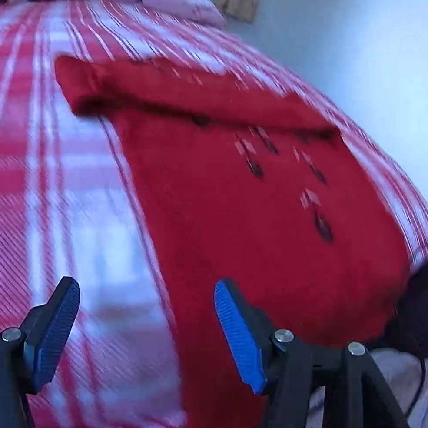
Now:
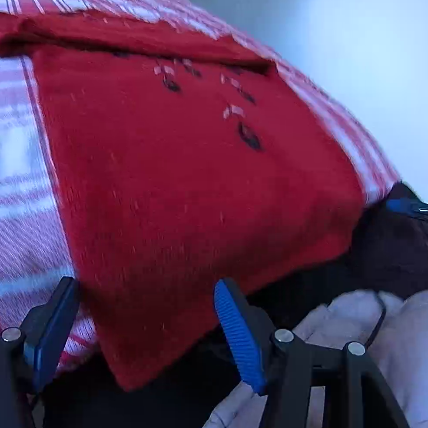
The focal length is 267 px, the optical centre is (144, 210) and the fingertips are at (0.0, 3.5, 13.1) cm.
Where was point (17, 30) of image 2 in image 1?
[98, 90]
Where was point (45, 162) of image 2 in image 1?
[151, 272]
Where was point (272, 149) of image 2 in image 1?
[341, 239]
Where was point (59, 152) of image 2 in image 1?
[164, 260]
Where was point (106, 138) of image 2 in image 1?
[202, 239]
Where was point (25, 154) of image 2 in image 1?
[130, 261]
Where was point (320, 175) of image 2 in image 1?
[378, 261]
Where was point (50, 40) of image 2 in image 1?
[131, 104]
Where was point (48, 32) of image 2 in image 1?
[129, 95]
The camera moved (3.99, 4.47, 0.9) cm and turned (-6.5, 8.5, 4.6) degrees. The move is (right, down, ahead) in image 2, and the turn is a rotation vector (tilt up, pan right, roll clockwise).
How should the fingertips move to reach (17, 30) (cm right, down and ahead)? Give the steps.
In image 1: (98, 90)
Lens distortion: too large to triangulate
Depth ≈ 20.6 cm
Right of the camera ≈ -13.1 cm
Down from the camera ≈ -18.7 cm
Offset = (right, down, depth) − fingertips = (-13.1, -18.7, 20.6) − (0.0, 3.5, 13.1) = (-13.1, -22.2, 7.5) cm
Between the fingers? no
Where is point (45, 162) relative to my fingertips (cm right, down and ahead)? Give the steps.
In image 1: (151, 272)
Lens distortion: small
Corrected for the turn = (151, 272) rotated by (6.5, -8.5, -4.6) degrees = (115, 242)
Disparity in y = 242 − 162 = 80 px
Pixels from centre = 242 − 210 = 32 px
Depth = (focal length × move down − pixels from centre × move ahead) / disparity = (267 × 4.47 − 32 × 0.9) / 80 = (1193.49 − 28.8) / 80 = 1164.69 / 80 = 14.6 cm
Right of the camera ≈ -5.7 cm
Down from the camera ≈ -2.8 cm
Offset = (right, down, depth) − fingertips = (-5.7, -2.8, 14.6) − (0.0, 3.5, 13.1) = (-5.7, -6.3, 1.5) cm
Between the fingers? no
